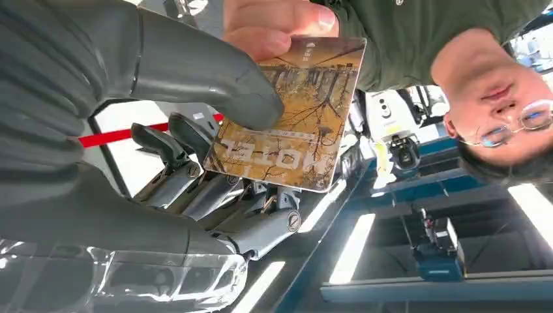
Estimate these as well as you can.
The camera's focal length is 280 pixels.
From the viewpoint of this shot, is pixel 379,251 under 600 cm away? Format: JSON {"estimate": true}
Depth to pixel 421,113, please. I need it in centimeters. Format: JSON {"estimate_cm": 175.0}
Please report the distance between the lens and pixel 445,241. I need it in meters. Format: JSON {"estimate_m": 1.837}
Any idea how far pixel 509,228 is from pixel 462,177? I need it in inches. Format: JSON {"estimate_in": 38.5}
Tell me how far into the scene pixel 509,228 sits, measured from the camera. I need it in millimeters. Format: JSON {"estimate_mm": 2872}
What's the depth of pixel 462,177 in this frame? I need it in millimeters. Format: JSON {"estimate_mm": 3724}
